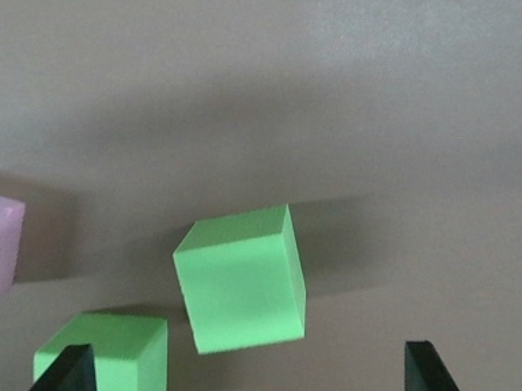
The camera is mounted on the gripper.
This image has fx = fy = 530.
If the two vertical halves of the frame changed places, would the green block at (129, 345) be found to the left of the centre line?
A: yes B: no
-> B
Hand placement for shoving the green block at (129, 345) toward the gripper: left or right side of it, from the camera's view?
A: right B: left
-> B
